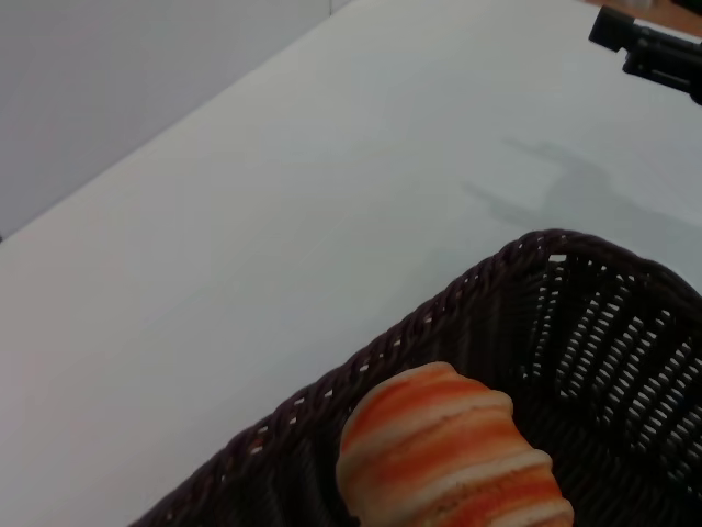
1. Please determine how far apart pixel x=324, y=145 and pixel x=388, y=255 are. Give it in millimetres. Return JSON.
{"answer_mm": 129}
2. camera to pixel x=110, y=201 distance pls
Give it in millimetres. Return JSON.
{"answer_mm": 514}
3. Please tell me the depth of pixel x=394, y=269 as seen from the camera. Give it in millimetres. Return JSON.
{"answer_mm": 460}
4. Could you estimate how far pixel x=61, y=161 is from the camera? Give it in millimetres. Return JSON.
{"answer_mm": 493}
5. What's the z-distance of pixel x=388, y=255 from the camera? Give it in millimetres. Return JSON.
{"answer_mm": 469}
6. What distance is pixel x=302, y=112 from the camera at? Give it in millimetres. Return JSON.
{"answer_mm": 575}
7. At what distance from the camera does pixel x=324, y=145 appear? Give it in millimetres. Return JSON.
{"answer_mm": 546}
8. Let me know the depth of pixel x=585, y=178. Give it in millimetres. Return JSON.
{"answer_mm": 513}
